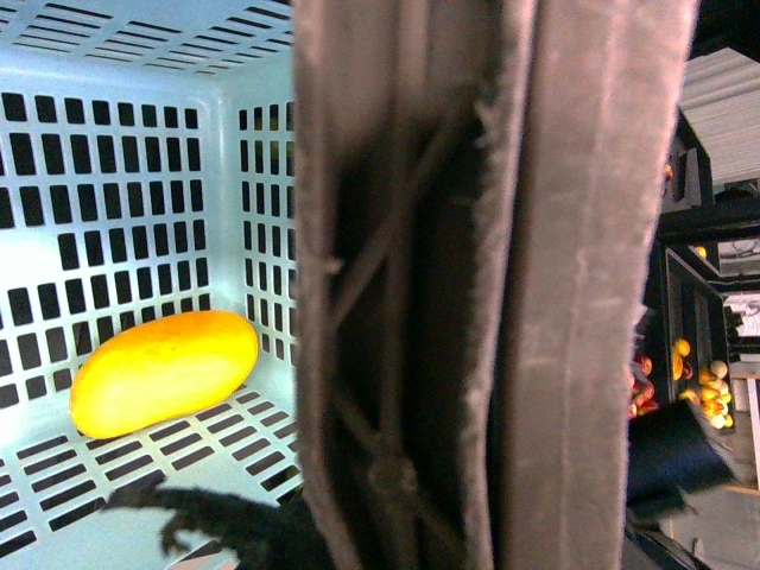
Q1. Would you mind estimating how wide the mango is in inches?
A1. Close to 2.5 inches.

Q2. How far away does the mango sit from the point where this was shot in inches?
A2. Roughly 11.3 inches from the viewpoint.

